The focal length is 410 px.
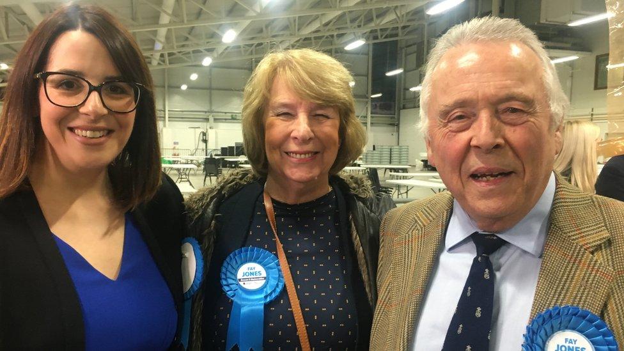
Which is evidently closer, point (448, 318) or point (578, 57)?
point (448, 318)

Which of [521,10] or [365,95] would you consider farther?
[365,95]

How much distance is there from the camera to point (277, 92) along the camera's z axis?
153cm

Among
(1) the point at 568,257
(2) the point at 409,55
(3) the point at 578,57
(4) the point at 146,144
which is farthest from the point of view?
(2) the point at 409,55

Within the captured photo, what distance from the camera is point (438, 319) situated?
1165mm

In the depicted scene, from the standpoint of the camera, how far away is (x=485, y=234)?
1.14 metres

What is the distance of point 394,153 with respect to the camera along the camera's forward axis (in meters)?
16.2

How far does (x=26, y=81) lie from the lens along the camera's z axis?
42.4 inches

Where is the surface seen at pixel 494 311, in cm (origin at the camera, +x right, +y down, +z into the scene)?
(48, 36, 108)

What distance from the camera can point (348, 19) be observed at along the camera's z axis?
1279 cm

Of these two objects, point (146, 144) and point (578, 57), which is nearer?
point (146, 144)

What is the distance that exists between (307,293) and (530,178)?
798mm

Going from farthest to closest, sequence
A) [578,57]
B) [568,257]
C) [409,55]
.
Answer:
1. [409,55]
2. [578,57]
3. [568,257]

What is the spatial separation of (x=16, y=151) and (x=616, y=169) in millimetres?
2684

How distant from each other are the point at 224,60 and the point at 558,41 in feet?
36.3

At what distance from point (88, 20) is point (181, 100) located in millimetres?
19244

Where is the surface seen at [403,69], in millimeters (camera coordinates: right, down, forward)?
(4451, -5149, 20047)

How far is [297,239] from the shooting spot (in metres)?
1.55

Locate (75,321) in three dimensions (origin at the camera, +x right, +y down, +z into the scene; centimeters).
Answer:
(-59, 36, 102)

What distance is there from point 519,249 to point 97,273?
115cm

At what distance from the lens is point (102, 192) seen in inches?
51.1

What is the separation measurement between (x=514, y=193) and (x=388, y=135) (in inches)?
819

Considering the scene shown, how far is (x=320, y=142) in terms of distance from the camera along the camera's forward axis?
1.53 m
